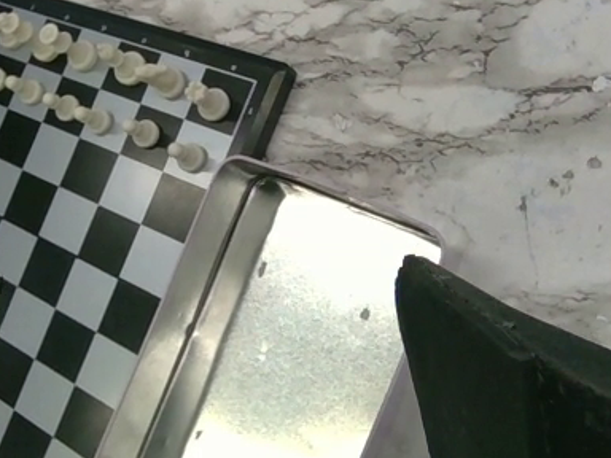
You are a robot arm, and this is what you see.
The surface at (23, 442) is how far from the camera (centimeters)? Depth: 37.9 cm.
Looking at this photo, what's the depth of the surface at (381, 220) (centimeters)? Depth: 35.0 cm.
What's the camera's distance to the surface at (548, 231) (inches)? Roughly 13.0 in from the viewpoint.
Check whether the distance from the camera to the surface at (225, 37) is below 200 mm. No.
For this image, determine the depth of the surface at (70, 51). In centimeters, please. Maybe 40.0 cm.
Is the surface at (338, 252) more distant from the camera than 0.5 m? No.
